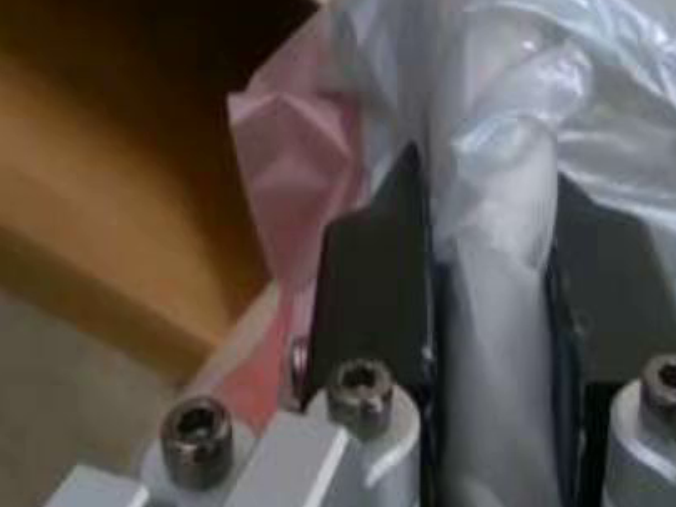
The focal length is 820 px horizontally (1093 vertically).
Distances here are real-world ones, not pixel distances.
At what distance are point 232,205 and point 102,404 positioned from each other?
0.131 metres

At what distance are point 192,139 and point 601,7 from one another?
18.33 inches

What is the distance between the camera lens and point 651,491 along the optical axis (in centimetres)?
8.7

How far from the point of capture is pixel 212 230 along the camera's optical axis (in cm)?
55.9

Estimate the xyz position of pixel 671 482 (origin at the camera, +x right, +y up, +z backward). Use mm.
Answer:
(35, -18, -85)

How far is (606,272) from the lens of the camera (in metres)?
0.106

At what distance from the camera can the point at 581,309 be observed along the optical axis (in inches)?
3.99

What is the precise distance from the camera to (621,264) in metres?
0.108

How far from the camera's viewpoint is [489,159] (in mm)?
118

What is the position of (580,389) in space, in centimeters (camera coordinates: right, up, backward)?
(2.8, -1.2, -9.4)

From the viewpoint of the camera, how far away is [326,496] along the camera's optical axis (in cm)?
8.2

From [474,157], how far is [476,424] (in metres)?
0.030

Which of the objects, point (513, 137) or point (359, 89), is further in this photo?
point (359, 89)

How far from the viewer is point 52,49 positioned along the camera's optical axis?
0.514 meters

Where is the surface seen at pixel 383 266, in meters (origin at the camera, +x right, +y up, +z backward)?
(0.006, -0.001, -0.113)

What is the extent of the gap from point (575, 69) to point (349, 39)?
1.78 inches

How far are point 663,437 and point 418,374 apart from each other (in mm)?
29

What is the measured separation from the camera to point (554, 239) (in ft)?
0.373
